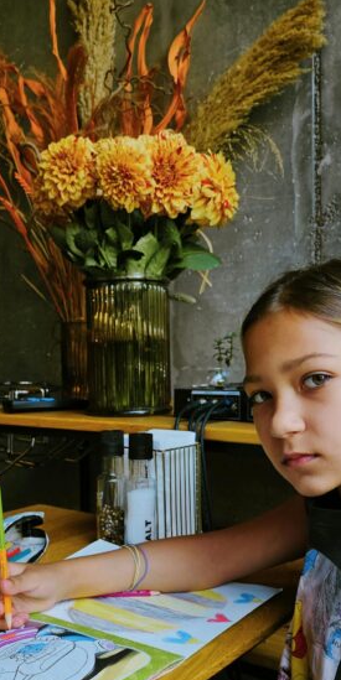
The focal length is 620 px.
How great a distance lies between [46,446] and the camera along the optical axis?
200cm

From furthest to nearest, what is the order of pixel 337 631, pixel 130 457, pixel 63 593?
pixel 130 457 > pixel 63 593 > pixel 337 631

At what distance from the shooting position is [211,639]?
63 centimetres

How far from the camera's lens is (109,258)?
1.27 meters

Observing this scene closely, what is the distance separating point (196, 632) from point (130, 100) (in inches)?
61.9

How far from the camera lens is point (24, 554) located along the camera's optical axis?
2.82ft

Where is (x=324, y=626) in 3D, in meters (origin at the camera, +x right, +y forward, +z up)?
(0.16, 0.63, -0.30)

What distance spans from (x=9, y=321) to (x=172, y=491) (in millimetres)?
1546

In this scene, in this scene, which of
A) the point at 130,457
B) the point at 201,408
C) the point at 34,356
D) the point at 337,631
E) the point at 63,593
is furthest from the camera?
the point at 34,356

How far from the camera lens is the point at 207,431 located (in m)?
1.13

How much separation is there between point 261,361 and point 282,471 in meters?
0.12

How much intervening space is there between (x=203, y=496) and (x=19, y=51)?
1.95 m

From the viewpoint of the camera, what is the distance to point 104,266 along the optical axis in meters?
1.28

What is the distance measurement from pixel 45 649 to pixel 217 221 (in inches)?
35.7

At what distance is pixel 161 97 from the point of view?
195 centimetres

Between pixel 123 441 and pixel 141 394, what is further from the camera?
pixel 141 394

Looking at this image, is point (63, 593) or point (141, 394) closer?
point (63, 593)

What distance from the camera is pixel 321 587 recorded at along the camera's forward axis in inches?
25.6

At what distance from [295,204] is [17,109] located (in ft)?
2.84

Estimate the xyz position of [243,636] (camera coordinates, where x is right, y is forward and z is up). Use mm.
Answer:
(80, 653, -324)

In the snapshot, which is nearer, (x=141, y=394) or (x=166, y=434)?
(x=166, y=434)

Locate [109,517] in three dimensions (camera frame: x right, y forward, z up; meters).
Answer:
(-0.10, 0.99, -0.29)

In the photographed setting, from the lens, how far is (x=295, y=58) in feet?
5.47
